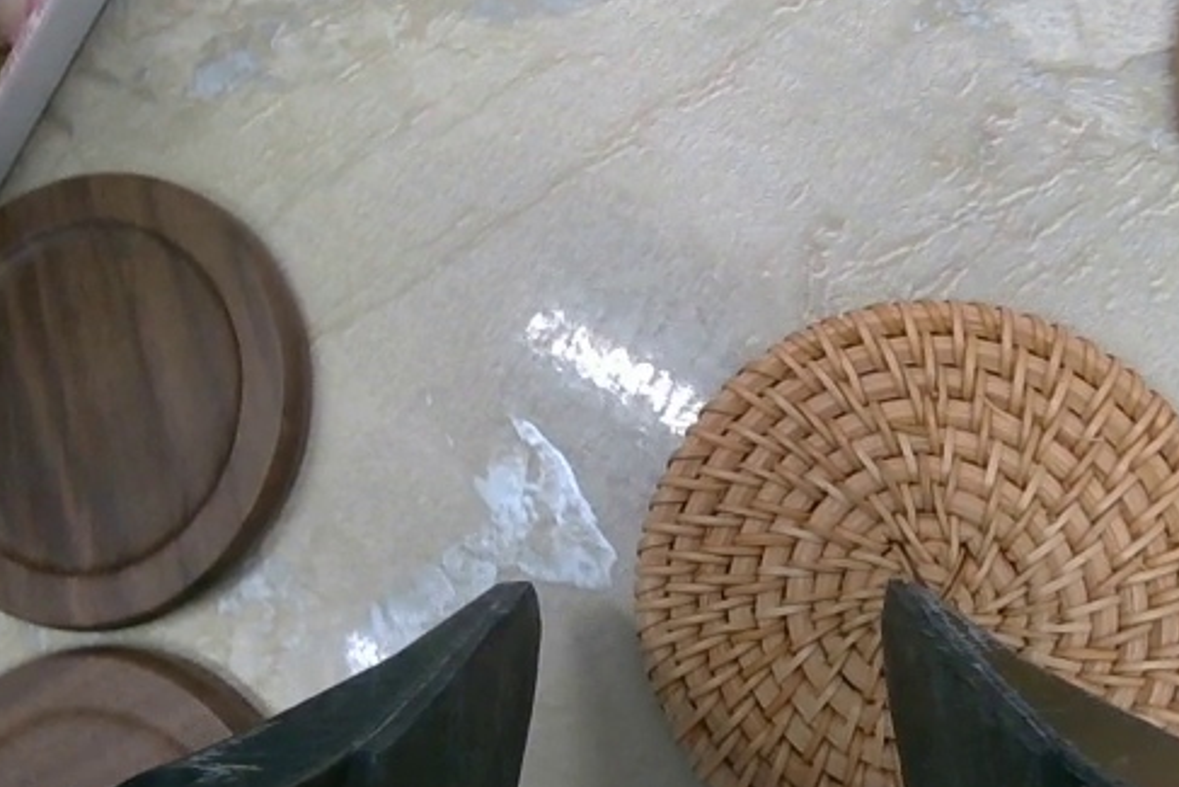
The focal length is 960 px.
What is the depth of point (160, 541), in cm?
17.9
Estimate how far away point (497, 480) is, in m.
0.174
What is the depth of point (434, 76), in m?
0.181
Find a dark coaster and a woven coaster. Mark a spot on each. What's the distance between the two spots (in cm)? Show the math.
Dark coaster: at (119, 342), depth ≈ 18.4 cm
Woven coaster: at (952, 449), depth ≈ 15.3 cm
Offset in the image plane ≈ 15.6 cm
Depth offset = 18.4 - 15.3 = 3.1 cm
Straight-line distance = sqrt(offset in the image plane^2 + depth offset^2) = sqrt(15.6^2 + 3.1^2) = 15.9 cm
